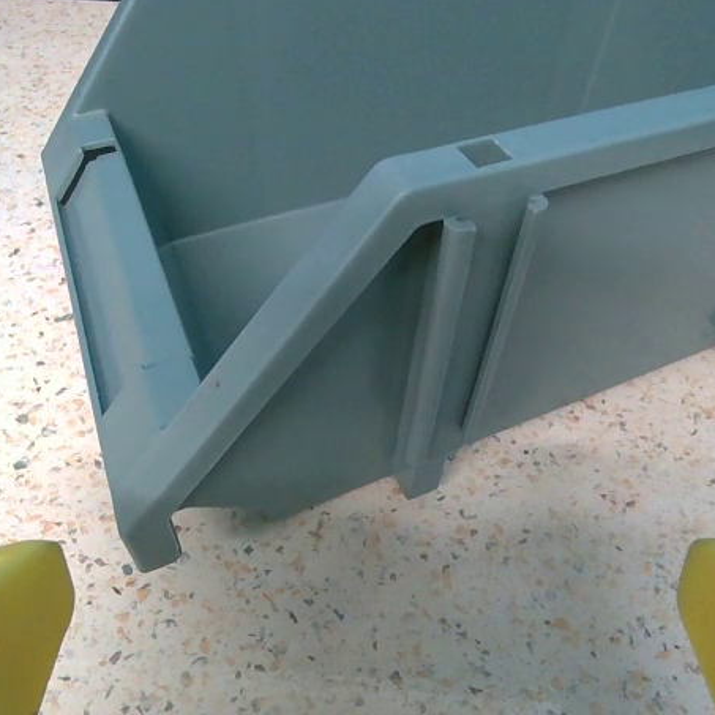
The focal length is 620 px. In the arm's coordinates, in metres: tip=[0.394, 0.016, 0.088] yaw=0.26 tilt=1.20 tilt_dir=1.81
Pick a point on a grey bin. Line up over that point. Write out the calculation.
Grey bin: at (387, 205)
Where the gripper would land: (355, 697)
Offset right in the picture: about 0.001 m
Offset up in the picture: about 0.041 m
Picture right, in the arm's axes = (cos(yaw), sin(yaw)) = (cos(0.26), sin(0.26)) = (0.966, 0.257)
Picture up, in the arm's axes = (-sin(yaw), cos(yaw)) = (-0.257, 0.966)
Move = offset right * picture right + offset up * picture up = 0.001 * (0.966, 0.257) + 0.041 * (-0.257, 0.966) = (-0.010, 0.040) m
New position = tip + move = (0.394, 0.016) + (-0.010, 0.040) = (0.384, 0.056) m
Distance to move = sqrt((-0.010)^2 + 0.040^2) = 0.041 m
Lined up before the move (within 0.02 m)? 0.041 >= 0.02, so no
